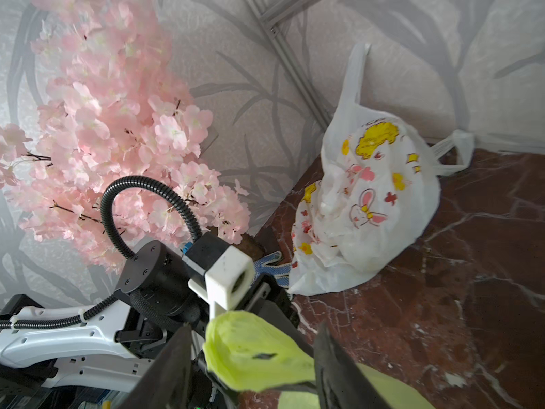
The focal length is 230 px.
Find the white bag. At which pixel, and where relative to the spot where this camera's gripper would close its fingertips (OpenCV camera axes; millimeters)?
(391, 220), offset (197, -27, 295)

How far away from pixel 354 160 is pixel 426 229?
180 millimetres

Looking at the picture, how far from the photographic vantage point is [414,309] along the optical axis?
40.7cm

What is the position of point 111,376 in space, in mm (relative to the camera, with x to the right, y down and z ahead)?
(-279, 277, 368)

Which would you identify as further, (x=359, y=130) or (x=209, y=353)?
(x=359, y=130)

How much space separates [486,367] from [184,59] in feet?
2.610

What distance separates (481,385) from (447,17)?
1.637 ft

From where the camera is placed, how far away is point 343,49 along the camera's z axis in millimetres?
566

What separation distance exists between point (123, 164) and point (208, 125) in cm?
14.8

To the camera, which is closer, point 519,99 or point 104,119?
point 104,119

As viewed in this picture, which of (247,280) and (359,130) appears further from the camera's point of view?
(359,130)

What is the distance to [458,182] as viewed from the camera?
1.583 feet

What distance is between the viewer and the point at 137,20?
0.275 m

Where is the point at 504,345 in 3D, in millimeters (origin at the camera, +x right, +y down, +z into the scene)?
(301, 172, 330)

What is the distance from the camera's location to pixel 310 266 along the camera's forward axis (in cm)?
50.1

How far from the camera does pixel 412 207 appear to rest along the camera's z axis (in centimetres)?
39.1

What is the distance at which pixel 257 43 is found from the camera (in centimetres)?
66.0

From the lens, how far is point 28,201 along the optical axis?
376 millimetres
